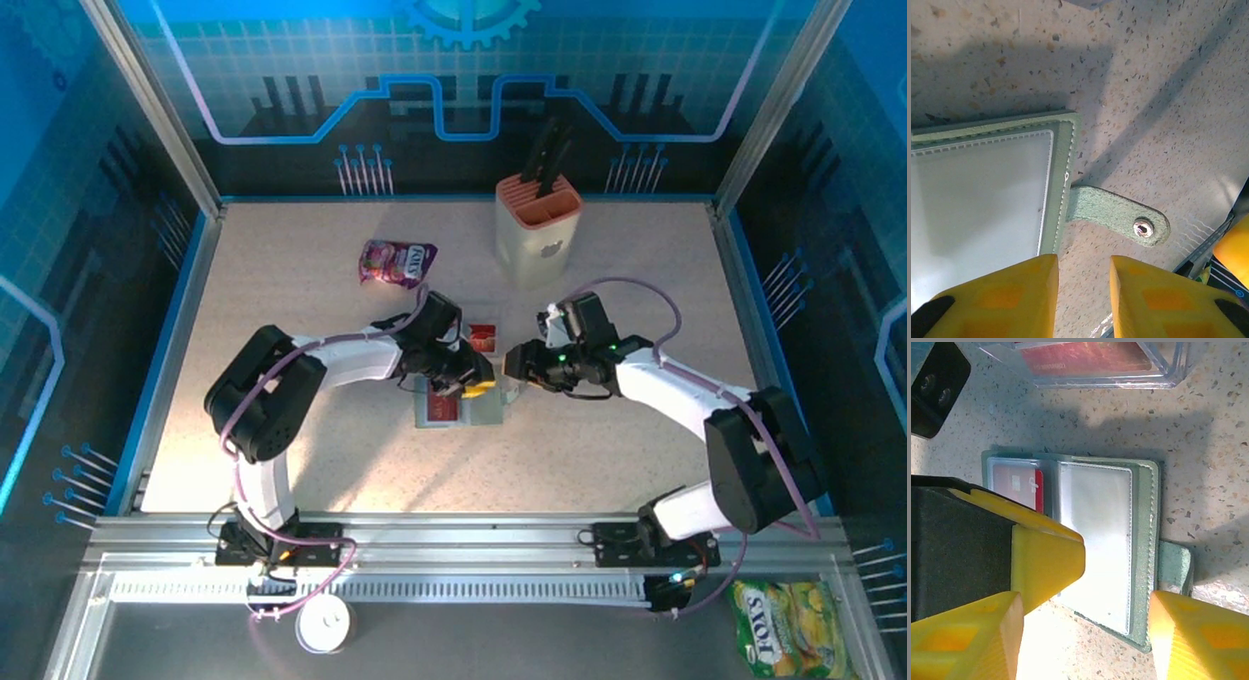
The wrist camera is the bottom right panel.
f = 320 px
> Tell me which way, left or right, the TCP should go for the red card at 1019,488.
Pretty sure it's left.
> Is the red card at 1019,488 still farther away than 3 in along the line the tool tip is pointing?
Yes
